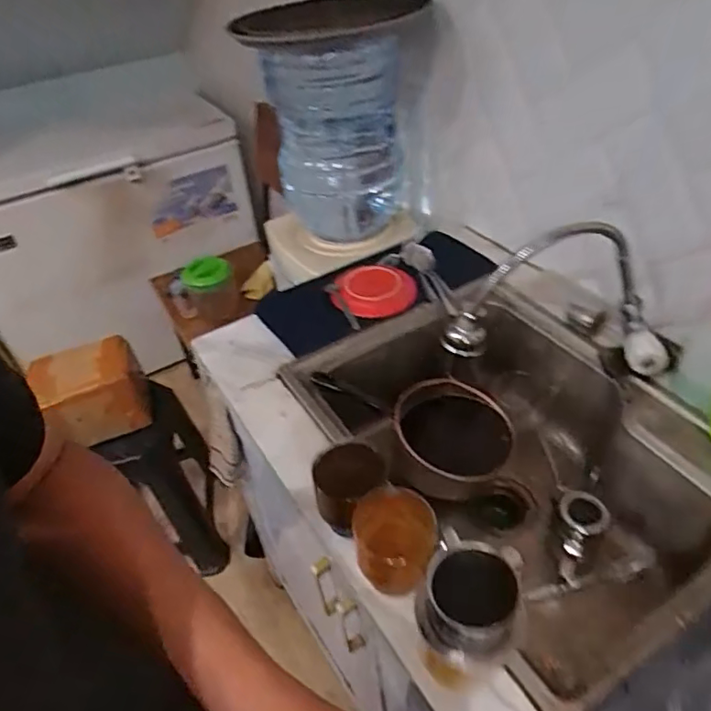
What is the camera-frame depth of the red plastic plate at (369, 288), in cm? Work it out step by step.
Edges: (331, 295), (418, 295)
True span parallel to the image plane ≈ 14.8 cm
Apparent span = 418 - 331 = 87 px
Focal length ≈ 550 px
Depth = focal length * true span / apparent span = 550 * 14.8 / 87 = 93.6 cm
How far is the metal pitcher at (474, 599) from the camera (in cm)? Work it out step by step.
Edges: (472, 540), (472, 659)
True span parallel to the image plane ≈ 10.0 cm
Apparent span = 659 - 540 = 119 px
Depth = focal length * true span / apparent span = 550 * 10.0 / 119 = 46.2 cm
